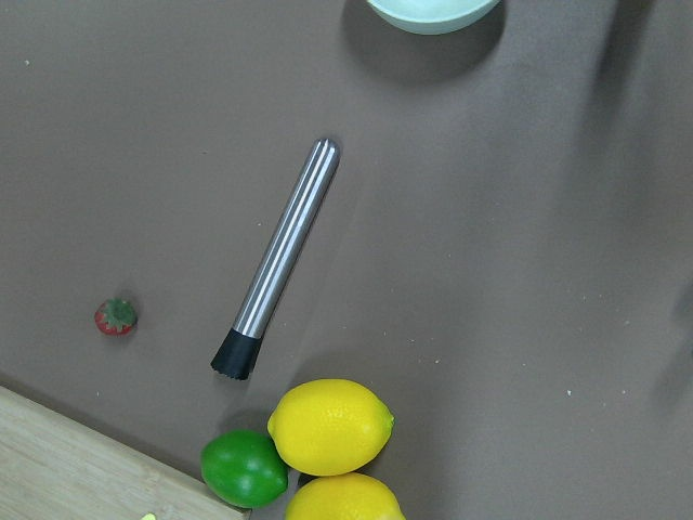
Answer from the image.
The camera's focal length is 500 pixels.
Can you see whether the surface at (446, 55) or the surface at (2, 285) is farther from the camera?
Answer:
surface at (2, 285)
I'd like the distance from the camera to the surface at (636, 60). I need it in inches. Roughly is fine. Number only.
Answer:
15
How far is the surface at (461, 156) from where the picture was taken? I need it in inches. Roughly is fine. Number only.
Answer:
16
Say the depth of the surface at (343, 92). I need it in inches. Roughly is fine. Number only.
Answer:
17
Using depth, how far is the surface at (2, 285) from the surface at (636, 60)? I need it in inches. Roughly is fine. Number only.
Answer:
23
I'd like the distance from the camera to the surface at (402, 251). I need it in inches. Roughly is fine. Number only.
Answer:
16
What's the camera depth reading for the surface at (327, 218)? I need it in inches. Roughly is fine. Number only.
Answer:
16
What's the 3D distance the surface at (461, 156) to the surface at (446, 55)? I need it in inches. Roughly is fine. Number only.
Answer:
3
